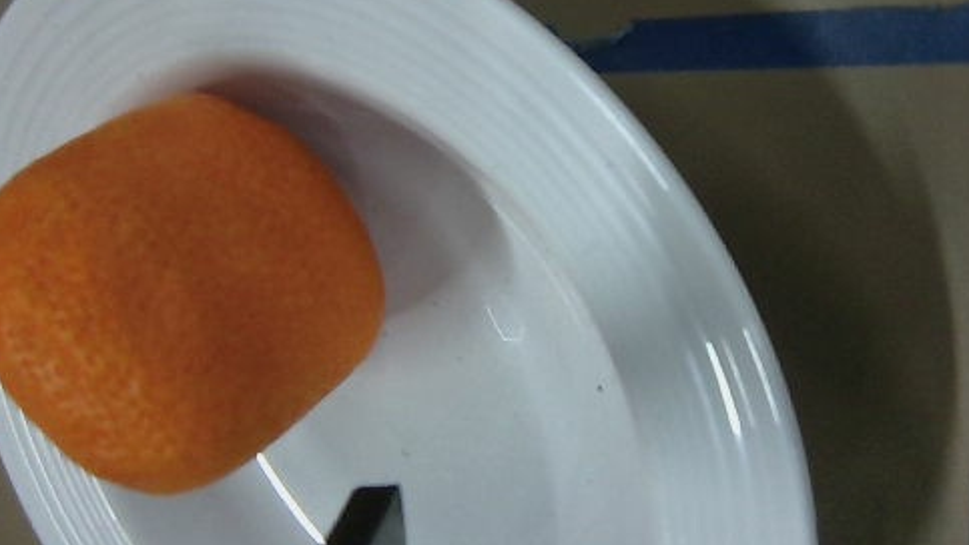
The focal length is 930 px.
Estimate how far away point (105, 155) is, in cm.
16.7
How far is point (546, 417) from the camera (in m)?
0.201
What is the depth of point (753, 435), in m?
0.154
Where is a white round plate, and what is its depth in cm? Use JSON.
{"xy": [566, 395], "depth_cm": 19.5}
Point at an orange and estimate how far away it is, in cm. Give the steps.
Location: (175, 275)
Edge pixels: (61, 147), (285, 427)
Size in pixels = √((285 − 61)² + (427 − 147)²) = 359 px
Actual size ≈ 6.5 cm
Depth = focal length × actual size / size in pixels = 930 × 6.5 / 359 = 16.8 cm
